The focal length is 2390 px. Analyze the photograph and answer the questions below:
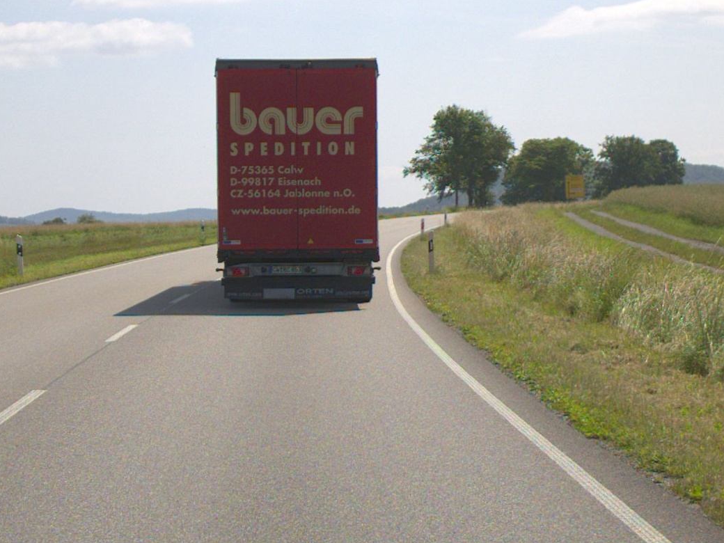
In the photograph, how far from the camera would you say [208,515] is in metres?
12.0

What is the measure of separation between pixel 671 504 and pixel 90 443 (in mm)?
4372

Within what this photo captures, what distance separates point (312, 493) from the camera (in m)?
13.0

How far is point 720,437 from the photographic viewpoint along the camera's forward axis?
15925mm

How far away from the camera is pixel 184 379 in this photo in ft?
70.8

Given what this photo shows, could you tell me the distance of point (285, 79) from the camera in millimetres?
36772

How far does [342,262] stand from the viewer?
37062mm

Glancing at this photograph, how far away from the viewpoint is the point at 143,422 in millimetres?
17301

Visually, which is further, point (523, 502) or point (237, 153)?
point (237, 153)

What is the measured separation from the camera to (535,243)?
50.7 meters

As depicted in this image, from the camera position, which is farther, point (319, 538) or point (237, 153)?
point (237, 153)

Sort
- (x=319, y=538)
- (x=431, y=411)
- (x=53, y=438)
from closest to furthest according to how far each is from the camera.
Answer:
1. (x=319, y=538)
2. (x=53, y=438)
3. (x=431, y=411)

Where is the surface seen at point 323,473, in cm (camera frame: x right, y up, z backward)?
(-23, -119, -1409)

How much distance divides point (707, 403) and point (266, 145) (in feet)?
61.3

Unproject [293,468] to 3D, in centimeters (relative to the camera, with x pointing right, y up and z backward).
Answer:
(-41, -117, -1426)

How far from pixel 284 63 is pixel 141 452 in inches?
870

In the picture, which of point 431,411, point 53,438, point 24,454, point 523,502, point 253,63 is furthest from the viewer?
point 253,63

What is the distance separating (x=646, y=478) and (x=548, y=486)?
0.79 metres

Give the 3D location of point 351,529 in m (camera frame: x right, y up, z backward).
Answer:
(-0.05, -1.24, -11.59)

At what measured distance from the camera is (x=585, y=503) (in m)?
12.8

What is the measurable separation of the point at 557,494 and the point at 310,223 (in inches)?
938

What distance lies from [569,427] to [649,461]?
6.98 ft

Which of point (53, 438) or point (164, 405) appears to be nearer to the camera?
point (53, 438)
